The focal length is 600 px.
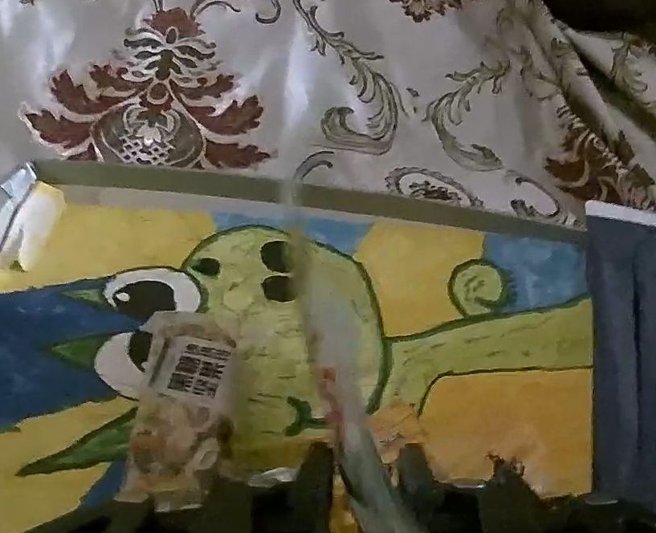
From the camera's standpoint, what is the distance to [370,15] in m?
0.465

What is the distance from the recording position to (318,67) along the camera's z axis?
17.30 inches

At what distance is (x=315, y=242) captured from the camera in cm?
33.1

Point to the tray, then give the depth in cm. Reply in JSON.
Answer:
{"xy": [169, 179], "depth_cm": 33.4}

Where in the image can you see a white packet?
(352, 394)

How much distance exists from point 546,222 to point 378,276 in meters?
0.109

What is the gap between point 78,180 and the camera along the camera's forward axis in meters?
0.330

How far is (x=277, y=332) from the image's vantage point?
284mm

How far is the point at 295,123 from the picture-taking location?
0.419 meters

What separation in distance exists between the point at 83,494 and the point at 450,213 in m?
0.247

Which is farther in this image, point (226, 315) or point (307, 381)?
point (226, 315)

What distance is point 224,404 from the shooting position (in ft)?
0.671

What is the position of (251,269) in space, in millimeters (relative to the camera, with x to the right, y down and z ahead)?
(-40, 1, 314)

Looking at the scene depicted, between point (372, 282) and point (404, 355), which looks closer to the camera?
point (404, 355)

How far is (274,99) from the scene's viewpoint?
1.375 ft

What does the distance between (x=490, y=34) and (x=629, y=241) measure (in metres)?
0.388

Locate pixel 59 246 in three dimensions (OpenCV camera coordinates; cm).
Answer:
(-14.7, -1.3, 30.5)

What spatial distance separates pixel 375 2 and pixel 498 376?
0.339 m

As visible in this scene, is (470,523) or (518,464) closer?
(470,523)
